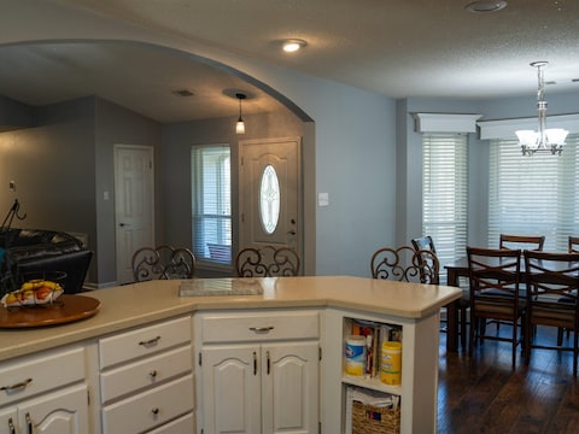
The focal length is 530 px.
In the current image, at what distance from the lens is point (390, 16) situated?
3157 mm

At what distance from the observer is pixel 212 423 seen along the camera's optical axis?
2.44 metres

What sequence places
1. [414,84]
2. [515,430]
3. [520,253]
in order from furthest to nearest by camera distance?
[414,84] → [520,253] → [515,430]

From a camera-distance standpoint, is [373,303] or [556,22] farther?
[556,22]

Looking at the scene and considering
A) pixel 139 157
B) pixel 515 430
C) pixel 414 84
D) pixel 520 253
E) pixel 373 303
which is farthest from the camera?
pixel 139 157

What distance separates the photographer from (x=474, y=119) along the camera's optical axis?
611cm

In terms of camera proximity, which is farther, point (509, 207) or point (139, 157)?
point (139, 157)

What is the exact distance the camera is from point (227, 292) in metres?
2.54

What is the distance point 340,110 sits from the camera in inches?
208

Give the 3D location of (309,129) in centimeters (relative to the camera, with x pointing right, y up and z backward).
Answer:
(19, 83, -500)

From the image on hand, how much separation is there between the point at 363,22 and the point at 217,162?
4.30m

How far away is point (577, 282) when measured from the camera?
394cm

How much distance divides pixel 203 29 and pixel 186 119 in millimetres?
4234

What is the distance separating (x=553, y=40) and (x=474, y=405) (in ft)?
8.25

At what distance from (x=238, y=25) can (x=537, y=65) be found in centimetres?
261

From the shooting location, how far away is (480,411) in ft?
11.1

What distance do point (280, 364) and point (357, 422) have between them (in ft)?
1.47

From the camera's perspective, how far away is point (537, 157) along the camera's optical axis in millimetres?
5920

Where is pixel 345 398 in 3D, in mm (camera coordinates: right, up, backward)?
(264, -859, -2503)

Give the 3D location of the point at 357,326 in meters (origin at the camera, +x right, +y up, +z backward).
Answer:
(0.32, -0.52, -2.50)

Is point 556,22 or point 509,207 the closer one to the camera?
point 556,22

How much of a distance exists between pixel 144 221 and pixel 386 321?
6.00 metres

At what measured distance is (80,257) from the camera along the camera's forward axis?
436 centimetres
